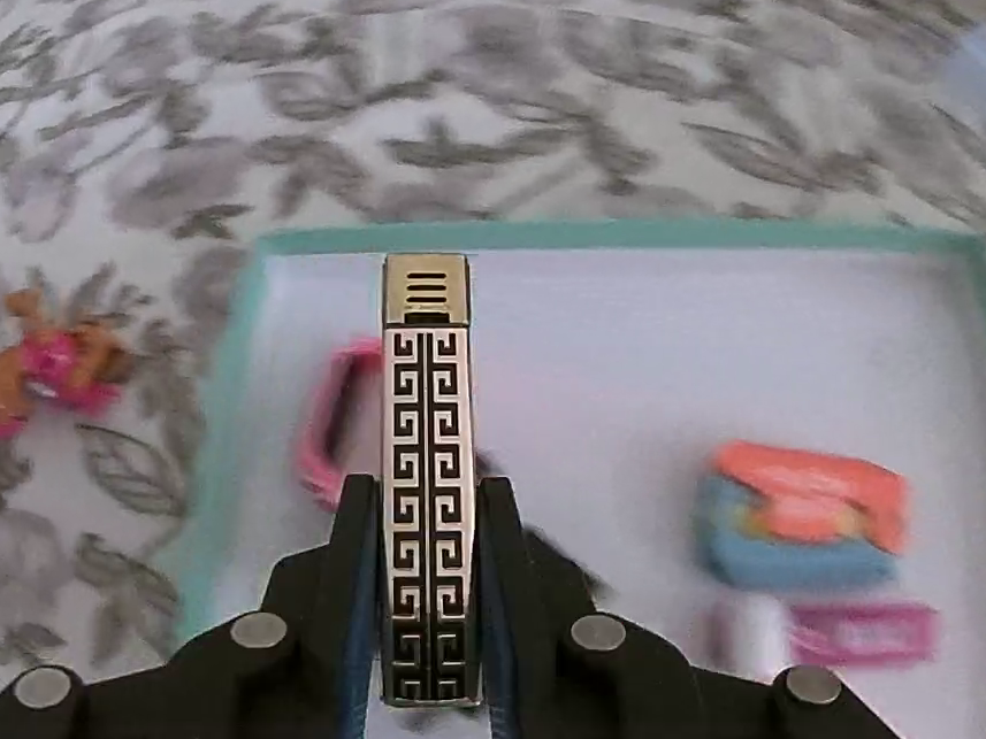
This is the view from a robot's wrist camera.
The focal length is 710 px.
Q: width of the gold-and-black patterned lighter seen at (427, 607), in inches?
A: 0.6 inches
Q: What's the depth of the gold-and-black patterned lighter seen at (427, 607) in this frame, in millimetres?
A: 101 millimetres
